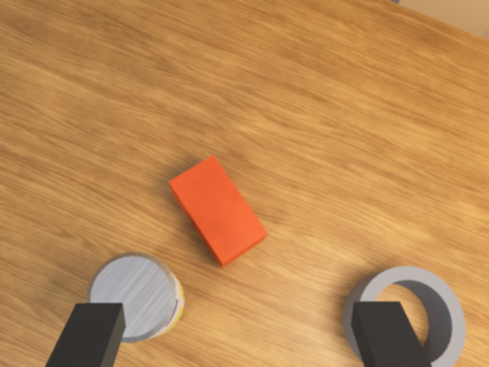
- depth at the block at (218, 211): 44.0cm
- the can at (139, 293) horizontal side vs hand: left
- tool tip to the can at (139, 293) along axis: 16.3cm
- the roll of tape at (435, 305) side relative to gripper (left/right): right
